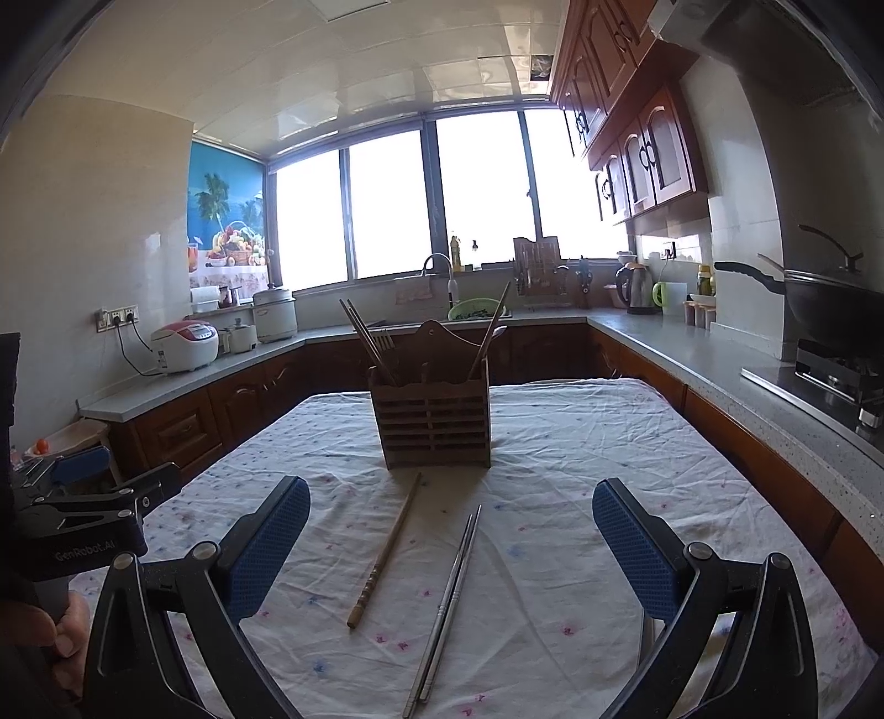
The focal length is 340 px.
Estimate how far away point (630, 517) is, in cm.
8.2
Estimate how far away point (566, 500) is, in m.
0.337
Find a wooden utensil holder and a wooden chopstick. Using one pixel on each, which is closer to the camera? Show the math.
Wooden utensil holder: pixel (428, 423), depth ≈ 42.6 cm
Wooden chopstick: pixel (354, 618), depth ≈ 20.8 cm
Comparison: 20.8 < 42.6
Closer to the camera: wooden chopstick
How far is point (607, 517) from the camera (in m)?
0.095
